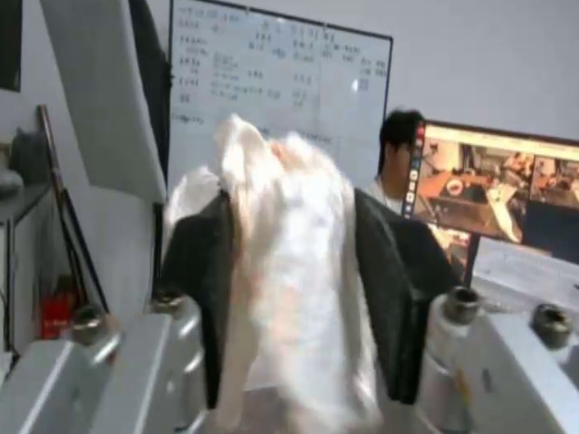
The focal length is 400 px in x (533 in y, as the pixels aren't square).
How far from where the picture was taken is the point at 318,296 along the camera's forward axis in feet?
0.381

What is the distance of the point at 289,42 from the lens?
2737 millimetres

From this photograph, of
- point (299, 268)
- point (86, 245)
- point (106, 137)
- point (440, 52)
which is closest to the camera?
point (299, 268)

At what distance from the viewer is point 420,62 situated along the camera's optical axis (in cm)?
313.8

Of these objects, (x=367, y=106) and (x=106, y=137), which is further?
(x=367, y=106)

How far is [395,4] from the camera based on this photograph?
3.023 meters

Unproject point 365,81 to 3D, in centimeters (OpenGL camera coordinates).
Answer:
(55.4, 75.4, -299.0)

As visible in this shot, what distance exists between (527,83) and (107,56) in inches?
133.99

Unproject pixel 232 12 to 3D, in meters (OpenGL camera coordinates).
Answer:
(-0.373, 0.993, -2.559)

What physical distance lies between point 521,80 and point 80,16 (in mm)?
3405

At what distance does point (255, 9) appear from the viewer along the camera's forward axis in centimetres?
259.9

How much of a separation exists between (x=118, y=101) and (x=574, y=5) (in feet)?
12.353

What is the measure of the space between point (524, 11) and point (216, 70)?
2542 mm

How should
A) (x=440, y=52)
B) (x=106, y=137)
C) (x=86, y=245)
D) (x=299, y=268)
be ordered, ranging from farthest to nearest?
(x=440, y=52)
(x=86, y=245)
(x=106, y=137)
(x=299, y=268)

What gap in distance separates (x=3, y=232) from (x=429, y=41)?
2.942 metres

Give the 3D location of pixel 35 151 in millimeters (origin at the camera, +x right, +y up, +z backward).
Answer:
(-1387, 271, -2087)

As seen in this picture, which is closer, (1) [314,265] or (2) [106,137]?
(1) [314,265]

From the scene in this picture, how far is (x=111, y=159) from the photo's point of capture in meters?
1.604

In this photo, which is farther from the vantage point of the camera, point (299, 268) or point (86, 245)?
point (86, 245)

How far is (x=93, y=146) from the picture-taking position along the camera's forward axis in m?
1.628

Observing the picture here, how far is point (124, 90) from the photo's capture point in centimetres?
135.2

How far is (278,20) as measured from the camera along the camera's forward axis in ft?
8.775

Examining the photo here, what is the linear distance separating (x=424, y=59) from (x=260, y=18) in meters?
1.340
